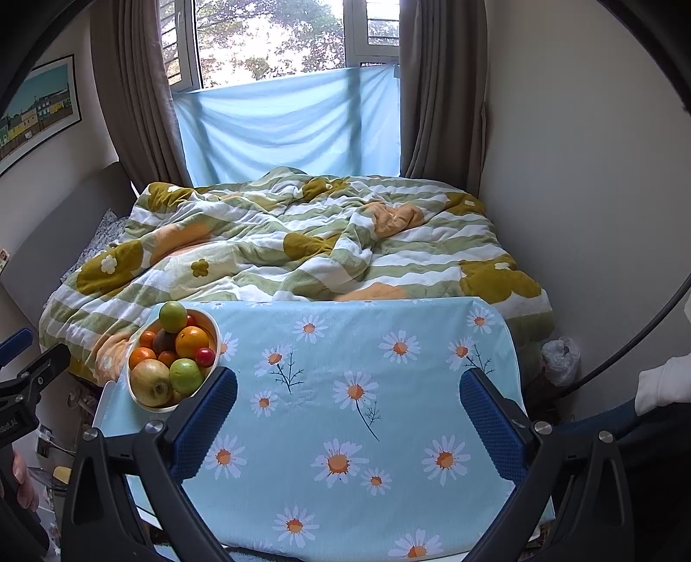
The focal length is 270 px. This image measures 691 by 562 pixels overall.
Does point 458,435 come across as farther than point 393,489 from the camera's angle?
Yes

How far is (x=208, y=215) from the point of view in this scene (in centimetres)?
88.2

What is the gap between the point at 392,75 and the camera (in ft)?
3.409

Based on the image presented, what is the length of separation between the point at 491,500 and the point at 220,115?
1.844 meters

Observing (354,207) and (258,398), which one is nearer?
(258,398)

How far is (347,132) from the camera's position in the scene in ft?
4.253

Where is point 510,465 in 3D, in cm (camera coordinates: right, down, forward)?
(5.6, 5.7, 6.3)

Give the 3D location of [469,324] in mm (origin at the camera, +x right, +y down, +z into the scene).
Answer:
(210, 49, 415)

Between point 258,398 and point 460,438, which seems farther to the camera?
point 258,398

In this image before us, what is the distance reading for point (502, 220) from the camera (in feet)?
3.400

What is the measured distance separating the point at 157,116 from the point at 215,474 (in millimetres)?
1623

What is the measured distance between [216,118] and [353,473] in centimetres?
172.0

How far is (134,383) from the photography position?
0.889 ft

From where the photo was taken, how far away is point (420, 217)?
93.9cm

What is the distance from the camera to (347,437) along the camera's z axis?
30.4 centimetres

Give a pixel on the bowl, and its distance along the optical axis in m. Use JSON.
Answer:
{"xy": [214, 335], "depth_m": 0.398}

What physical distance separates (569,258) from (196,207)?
52.66 inches

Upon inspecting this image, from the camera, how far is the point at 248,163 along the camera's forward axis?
139.5 cm
